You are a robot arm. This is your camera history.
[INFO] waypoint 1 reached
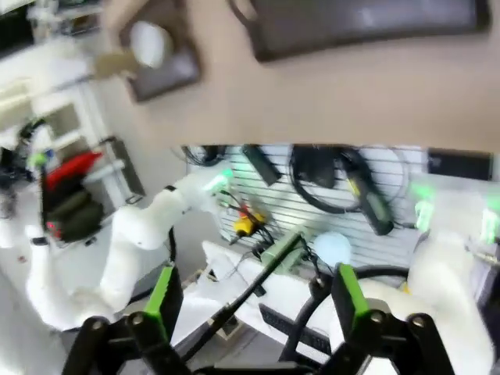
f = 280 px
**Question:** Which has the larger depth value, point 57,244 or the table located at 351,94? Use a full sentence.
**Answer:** From the camera's viewpoint, the farther of point 57,244 and the table located at 351,94 is point 57,244.

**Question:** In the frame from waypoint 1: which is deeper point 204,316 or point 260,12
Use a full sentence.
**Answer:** Of the two, point 204,316 and point 260,12, the farther is point 204,316.

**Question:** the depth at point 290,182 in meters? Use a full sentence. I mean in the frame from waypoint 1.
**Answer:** The distance between the camera and point 290,182 comes out to 0.79 meters.

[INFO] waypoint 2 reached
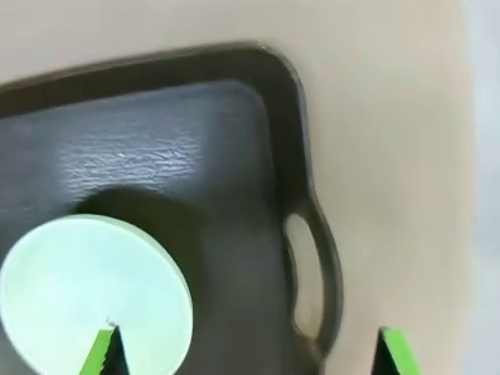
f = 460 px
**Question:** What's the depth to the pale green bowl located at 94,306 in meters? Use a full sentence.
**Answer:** The pale green bowl located at 94,306 lies at roughly 0.24 meters from the camera.

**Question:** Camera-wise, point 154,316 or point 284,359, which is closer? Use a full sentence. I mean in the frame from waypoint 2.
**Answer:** When point 154,316 and point 284,359 are compared by distance to the camera, the closer is point 154,316.

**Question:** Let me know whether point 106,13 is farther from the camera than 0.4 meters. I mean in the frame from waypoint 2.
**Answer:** no

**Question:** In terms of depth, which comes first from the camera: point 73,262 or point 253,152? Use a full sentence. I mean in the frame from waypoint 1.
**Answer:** For point 73,262 versus point 253,152, closer to the camera is point 253,152.

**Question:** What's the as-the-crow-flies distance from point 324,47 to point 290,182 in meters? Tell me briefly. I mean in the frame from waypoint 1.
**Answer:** The Euclidean distance from point 324,47 to point 290,182 measures 0.45 meters.

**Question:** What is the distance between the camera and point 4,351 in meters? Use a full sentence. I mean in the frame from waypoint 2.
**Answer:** Relative to the camera, point 4,351 sits at a depth of 0.29 meters.

